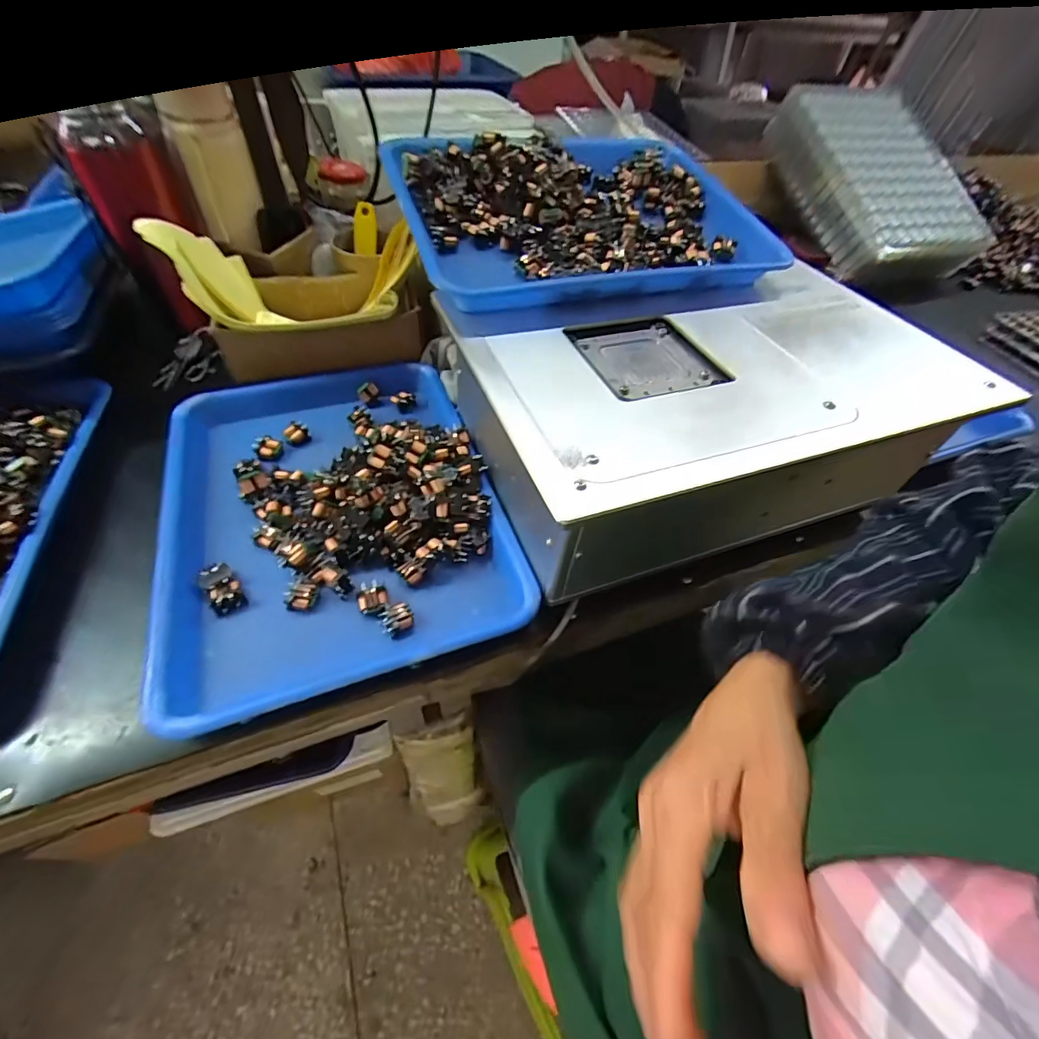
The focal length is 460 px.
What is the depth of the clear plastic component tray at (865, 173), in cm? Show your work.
Edges: (808, 85), (927, 279)
Physical size ~ 37.4 cm
Size in pixels = sqrt((927 - 808)**2 + (279 - 85)**2) = 228 px
Distance from the camera = focal length * physical size / size in pixels = 460 * 37.4 / 228 = 75.5 cm
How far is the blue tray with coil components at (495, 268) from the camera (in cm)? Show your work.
Edges: (414, 235), (779, 237)
Physical size ~ 33.3 cm
Size in pixels = sqrt((779 - 414)**2 + (237 - 235)**2) = 365 px
Distance from the camera = focal length * physical size / size in pixels = 460 * 33.3 / 365 = 42.0 cm
